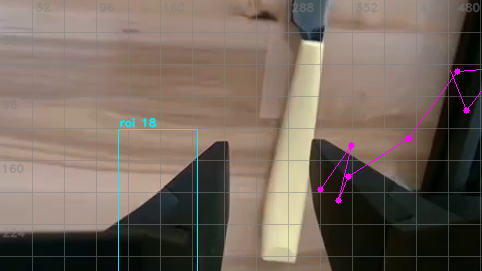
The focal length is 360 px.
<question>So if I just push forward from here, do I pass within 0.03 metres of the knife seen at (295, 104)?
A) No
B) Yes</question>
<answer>B) Yes</answer>
